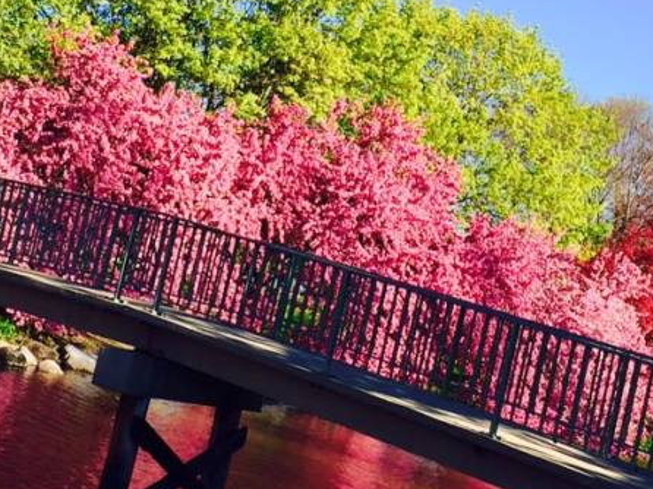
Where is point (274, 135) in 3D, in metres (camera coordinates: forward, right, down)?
(36.43, -1.44, -3.02)

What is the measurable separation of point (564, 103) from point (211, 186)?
23.7m

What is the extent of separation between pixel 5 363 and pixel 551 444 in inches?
806

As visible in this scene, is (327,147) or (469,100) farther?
(469,100)

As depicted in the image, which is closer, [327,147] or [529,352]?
[529,352]

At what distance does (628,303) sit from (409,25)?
12075mm

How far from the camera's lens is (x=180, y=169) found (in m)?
33.0

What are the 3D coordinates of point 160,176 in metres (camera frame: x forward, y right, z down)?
(33.03, -4.18, -1.71)

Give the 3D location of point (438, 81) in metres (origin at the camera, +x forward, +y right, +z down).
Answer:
(49.16, 4.16, -6.07)

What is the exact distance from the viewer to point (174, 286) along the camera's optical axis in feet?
61.9

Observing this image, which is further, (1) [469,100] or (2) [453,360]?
(1) [469,100]

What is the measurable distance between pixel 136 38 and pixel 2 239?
17.5 m

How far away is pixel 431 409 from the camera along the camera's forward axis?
14.2 metres

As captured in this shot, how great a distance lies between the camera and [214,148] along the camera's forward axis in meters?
33.5

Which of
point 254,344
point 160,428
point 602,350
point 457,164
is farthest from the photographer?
point 457,164

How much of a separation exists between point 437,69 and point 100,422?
89.3 ft

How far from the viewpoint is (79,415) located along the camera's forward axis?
2671 centimetres

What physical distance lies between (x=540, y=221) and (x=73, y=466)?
103 ft

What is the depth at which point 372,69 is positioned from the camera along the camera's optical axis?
139 ft

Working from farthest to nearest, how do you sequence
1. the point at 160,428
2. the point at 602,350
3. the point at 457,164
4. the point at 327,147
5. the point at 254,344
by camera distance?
the point at 457,164, the point at 327,147, the point at 160,428, the point at 254,344, the point at 602,350

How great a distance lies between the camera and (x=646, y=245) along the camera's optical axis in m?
49.1

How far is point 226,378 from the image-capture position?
1583 centimetres

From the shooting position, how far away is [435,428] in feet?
44.3
